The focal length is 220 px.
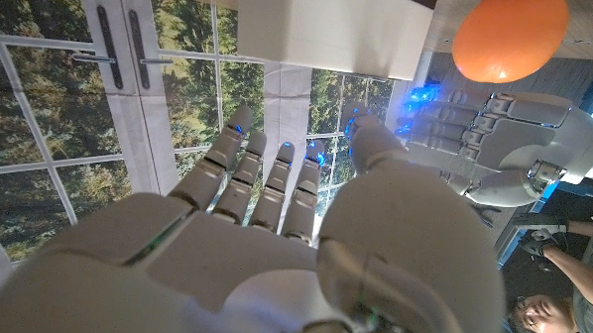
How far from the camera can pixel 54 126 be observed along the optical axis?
1.318 ft

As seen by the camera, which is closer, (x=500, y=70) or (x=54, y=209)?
(x=500, y=70)

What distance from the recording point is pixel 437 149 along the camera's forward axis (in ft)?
1.076

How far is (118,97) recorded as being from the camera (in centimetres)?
43.3

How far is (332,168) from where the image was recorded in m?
0.810

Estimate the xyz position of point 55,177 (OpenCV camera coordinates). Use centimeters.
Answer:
(-47.4, 2.1, 42.9)

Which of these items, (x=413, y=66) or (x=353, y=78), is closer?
(x=413, y=66)

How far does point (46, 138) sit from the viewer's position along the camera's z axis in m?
0.402

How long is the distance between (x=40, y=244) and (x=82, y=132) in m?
0.251

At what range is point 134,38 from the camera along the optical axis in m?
0.414

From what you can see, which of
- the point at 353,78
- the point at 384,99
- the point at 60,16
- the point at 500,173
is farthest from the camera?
the point at 384,99

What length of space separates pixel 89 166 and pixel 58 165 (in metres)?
0.046

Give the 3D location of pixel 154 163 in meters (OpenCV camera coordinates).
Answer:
(-0.328, -0.007, 0.507)

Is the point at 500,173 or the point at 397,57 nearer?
the point at 397,57

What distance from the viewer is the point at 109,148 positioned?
17.97 inches

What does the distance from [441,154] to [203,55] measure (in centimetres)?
48.4

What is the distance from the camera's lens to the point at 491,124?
278mm

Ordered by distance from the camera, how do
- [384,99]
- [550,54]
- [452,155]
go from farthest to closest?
1. [384,99]
2. [452,155]
3. [550,54]

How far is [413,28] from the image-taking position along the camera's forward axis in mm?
212

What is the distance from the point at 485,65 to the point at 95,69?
57.3 centimetres

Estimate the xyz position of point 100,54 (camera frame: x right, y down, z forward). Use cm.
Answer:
(-35.0, -18.5, 39.8)

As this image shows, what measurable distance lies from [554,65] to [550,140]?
3.999ft

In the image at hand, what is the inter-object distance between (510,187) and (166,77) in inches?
23.34
